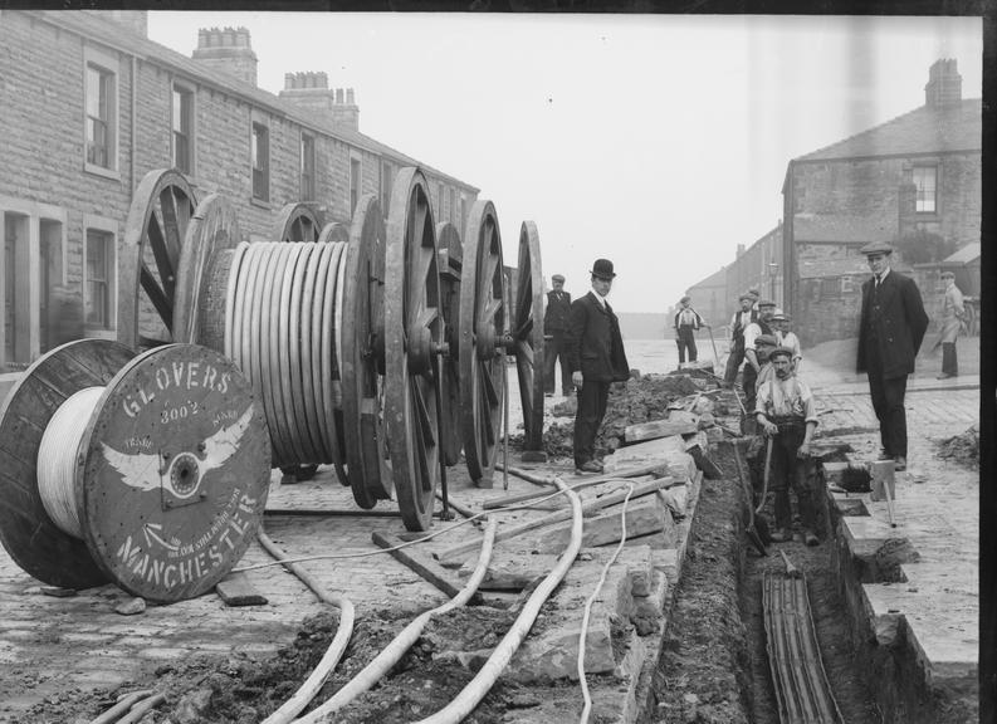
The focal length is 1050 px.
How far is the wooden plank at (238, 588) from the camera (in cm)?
559.0
